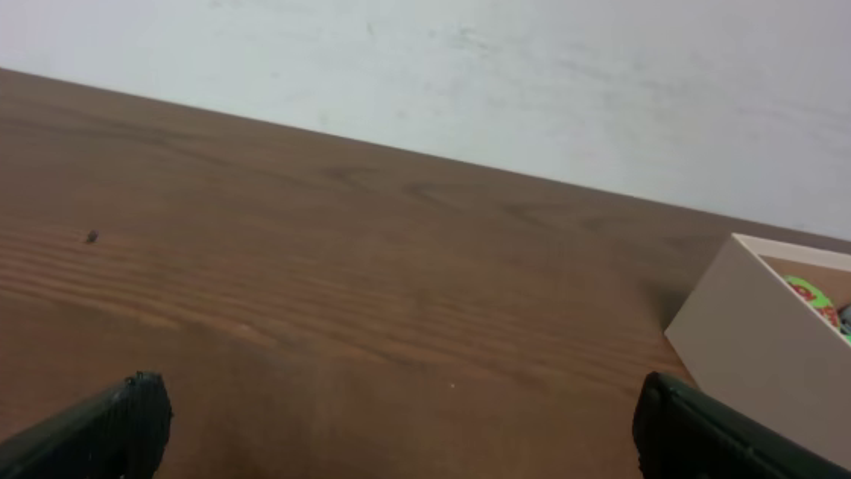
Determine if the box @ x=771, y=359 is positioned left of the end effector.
No.

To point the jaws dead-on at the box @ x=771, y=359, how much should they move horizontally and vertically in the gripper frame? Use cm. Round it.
Right: 24 centimeters; down: 14 centimeters.

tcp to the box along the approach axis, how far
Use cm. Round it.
17 centimeters.

